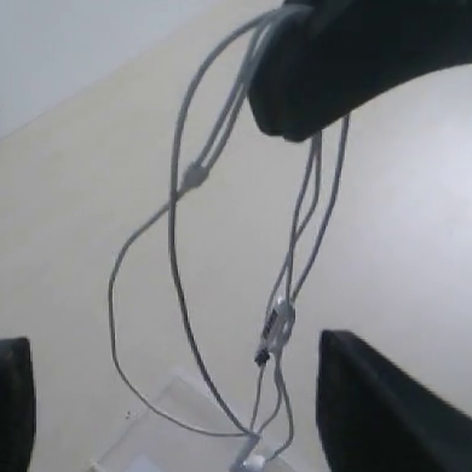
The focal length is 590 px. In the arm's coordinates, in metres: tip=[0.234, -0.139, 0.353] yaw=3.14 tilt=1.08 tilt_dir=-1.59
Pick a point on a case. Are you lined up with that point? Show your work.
Case: pixel (156, 468)
Going straight down, the gripper lands: below the picture
Offset right in the picture ≈ -0.001 m
Offset up in the picture ≈ 0.112 m
Picture right, in the arm's axes = (cos(yaw), sin(yaw)) = (cos(3.14), sin(3.14)) = (-1.000, 0.002)
Picture up, in the arm's axes = (-sin(yaw), cos(yaw)) = (-0.002, -1.000)
Move = offset right * picture right + offset up * picture up = -0.001 * (-1.000, 0.002) + 0.112 * (-0.002, -1.000) = (0.001, -0.112) m
Goal = tip + move = (0.234, -0.139) + (0.001, -0.112) = (0.235, -0.251) m
Length of the move = sqrt(0.001^2 + (-0.112)^2) = 0.112 m
Lined up (within 0.02 m)? 0.112 >= 0.02, so no
